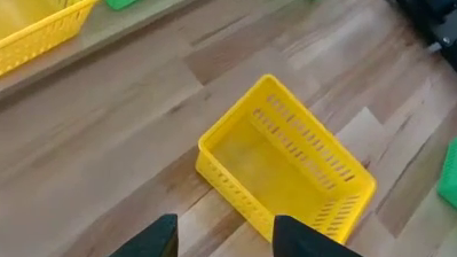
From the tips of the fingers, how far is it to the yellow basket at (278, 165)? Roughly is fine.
12in
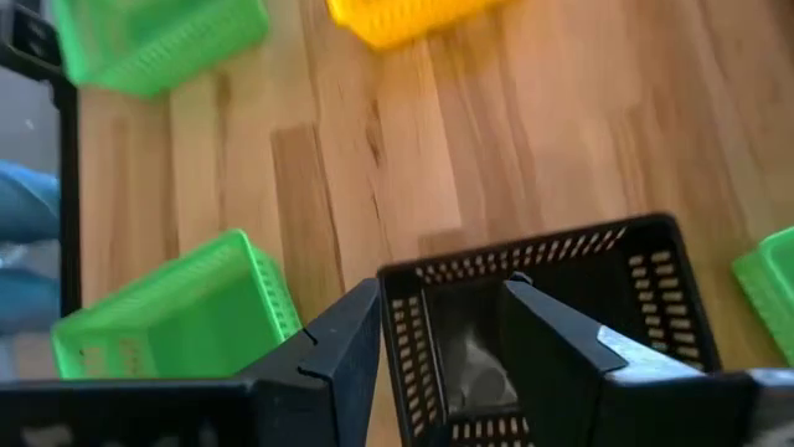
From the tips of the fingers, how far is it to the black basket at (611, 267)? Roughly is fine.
7in
